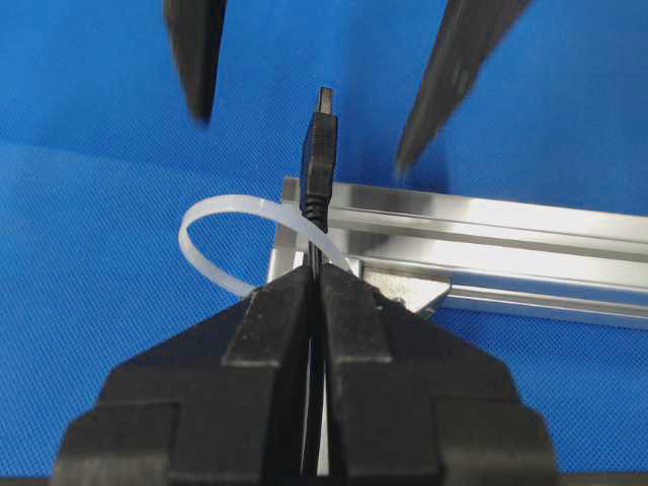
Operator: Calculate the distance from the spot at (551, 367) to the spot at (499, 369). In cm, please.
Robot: About 14.8 cm, straight-line.
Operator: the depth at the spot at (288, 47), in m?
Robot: Estimated at 0.301 m.
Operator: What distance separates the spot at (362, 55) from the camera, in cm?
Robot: 30.0 cm or so.
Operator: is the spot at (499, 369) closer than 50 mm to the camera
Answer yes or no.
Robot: no
